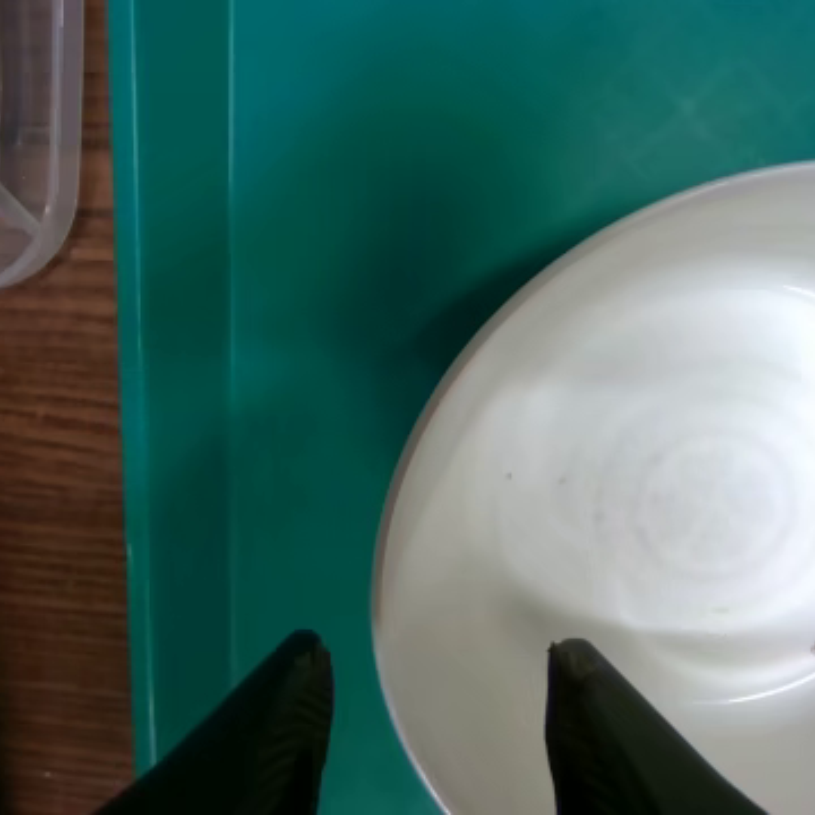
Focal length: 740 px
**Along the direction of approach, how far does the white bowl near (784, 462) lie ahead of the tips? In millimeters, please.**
46 mm

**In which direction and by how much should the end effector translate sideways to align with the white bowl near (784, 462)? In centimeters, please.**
right: 6.4 cm

